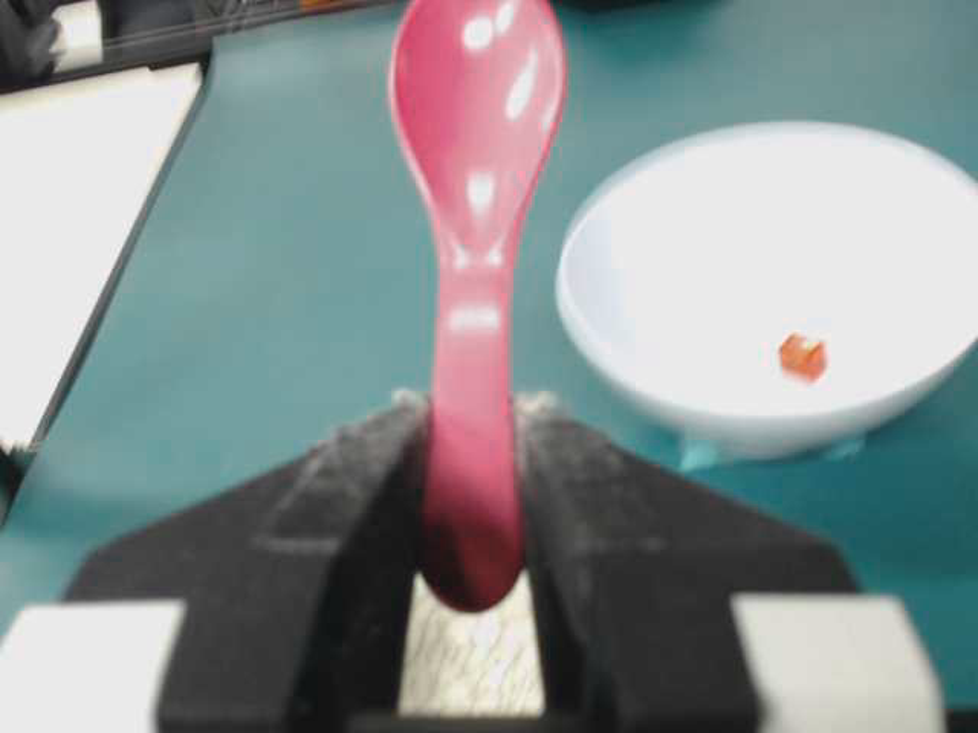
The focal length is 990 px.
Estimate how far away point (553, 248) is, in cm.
49.9
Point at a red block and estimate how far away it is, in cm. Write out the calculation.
Location: (803, 356)
Endpoints: (780, 350), (825, 367)
Size in the image = sqrt((825 - 780)**2 + (367 - 350)**2) = 48 px
True size ~ 1.8 cm
Depth = focal length * true size / size in the image = 990 * 1.8 / 48 = 37.1 cm
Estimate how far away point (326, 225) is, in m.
0.56
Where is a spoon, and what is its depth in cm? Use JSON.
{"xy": [476, 229], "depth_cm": 17.6}
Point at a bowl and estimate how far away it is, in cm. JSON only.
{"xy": [688, 260], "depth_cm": 42.7}
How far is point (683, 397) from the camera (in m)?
0.32
